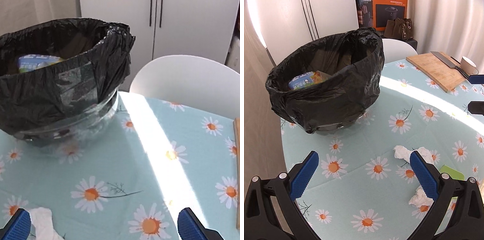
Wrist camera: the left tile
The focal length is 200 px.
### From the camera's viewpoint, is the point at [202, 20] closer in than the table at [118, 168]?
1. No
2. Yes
1

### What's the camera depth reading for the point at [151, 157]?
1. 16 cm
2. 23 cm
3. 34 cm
3

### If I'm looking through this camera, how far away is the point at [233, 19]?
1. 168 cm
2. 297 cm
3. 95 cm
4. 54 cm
3

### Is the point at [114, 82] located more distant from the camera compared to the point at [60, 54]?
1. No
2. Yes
1

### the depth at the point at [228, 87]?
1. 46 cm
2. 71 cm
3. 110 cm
1

